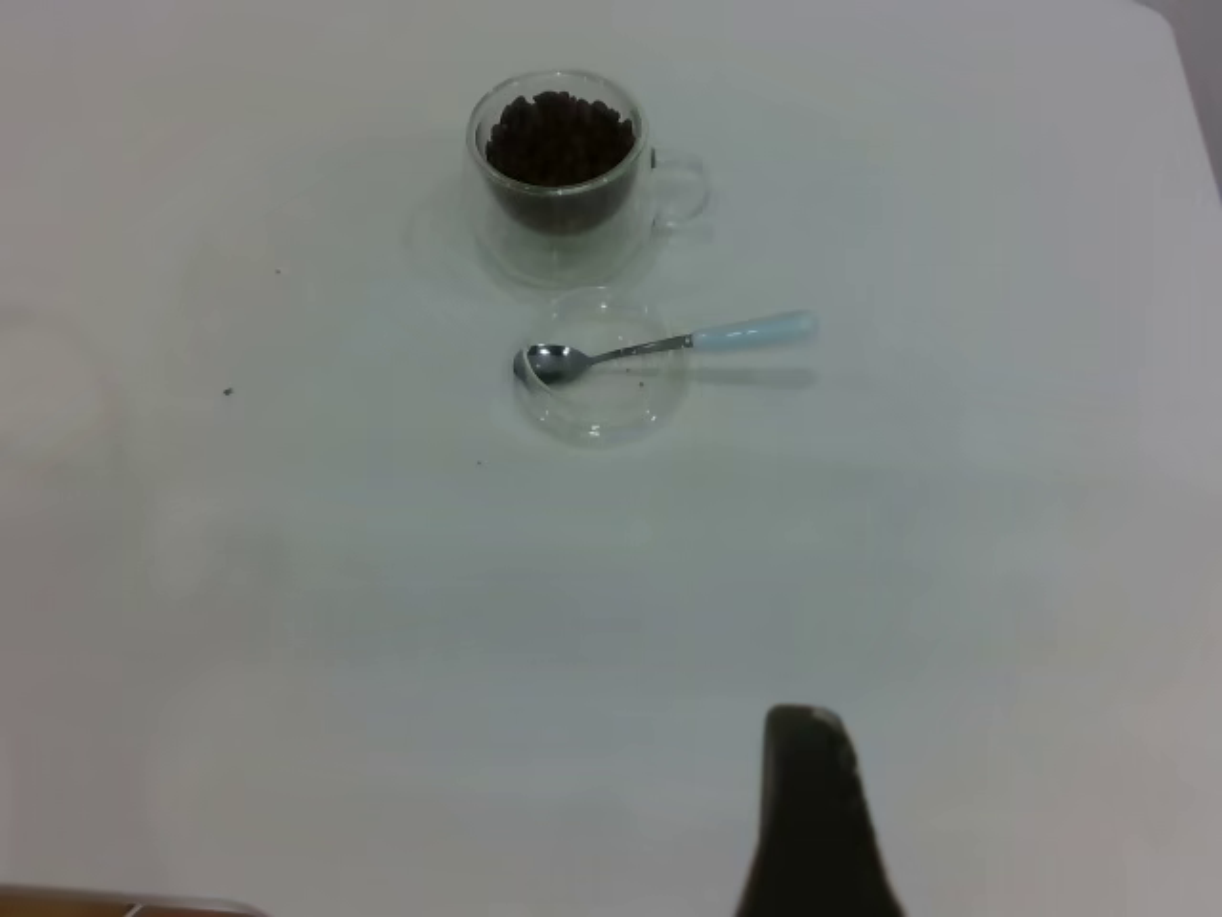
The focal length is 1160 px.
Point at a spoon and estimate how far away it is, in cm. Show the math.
Pixel: (558, 363)
Edge pixels: (513, 368), (815, 330)
Apparent size = √((815 − 513)² + (368 − 330)²) = 304 px
Actual size ≈ 15.1 cm
Depth = focal length × actual size / apparent size = 1160 × 15.1 / 304 = 57.6 cm
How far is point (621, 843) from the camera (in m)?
0.456
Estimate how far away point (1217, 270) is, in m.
0.598
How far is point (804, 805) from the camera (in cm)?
10.1
